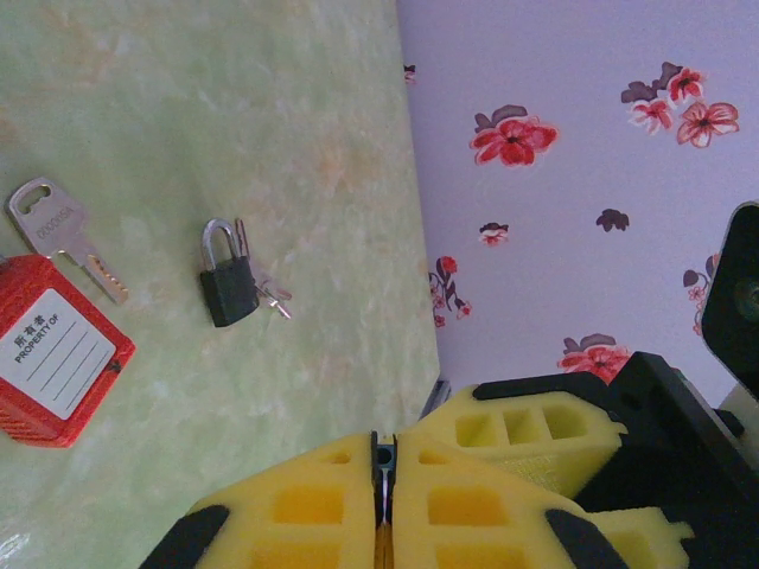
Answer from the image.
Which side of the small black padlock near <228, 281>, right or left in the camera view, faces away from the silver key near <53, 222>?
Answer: right
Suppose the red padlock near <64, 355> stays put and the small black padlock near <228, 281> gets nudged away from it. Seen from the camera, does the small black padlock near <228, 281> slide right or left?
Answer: right
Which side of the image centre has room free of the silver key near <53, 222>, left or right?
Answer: right
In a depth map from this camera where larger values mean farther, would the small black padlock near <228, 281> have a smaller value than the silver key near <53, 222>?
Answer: no
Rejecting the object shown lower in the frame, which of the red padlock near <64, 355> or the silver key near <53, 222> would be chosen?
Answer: the silver key
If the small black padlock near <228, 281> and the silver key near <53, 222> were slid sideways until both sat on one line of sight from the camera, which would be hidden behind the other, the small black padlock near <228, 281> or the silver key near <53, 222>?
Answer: the small black padlock
